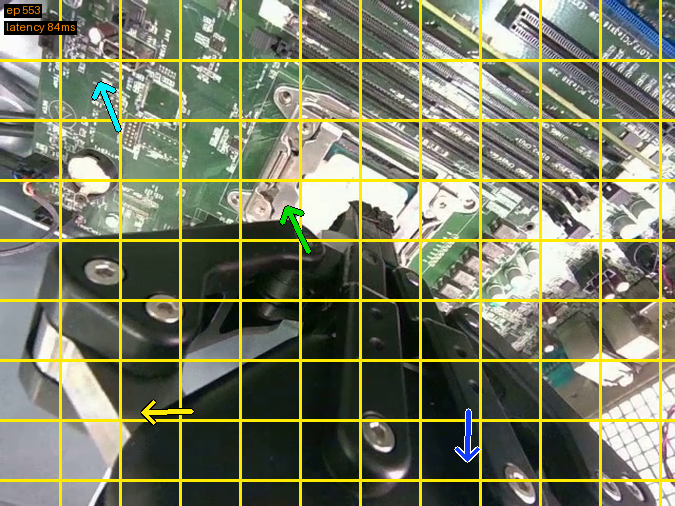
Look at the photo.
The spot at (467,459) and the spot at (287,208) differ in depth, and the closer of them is the spot at (467,459).
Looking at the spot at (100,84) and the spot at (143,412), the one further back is the spot at (100,84).
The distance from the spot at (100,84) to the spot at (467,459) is 19.4 cm.
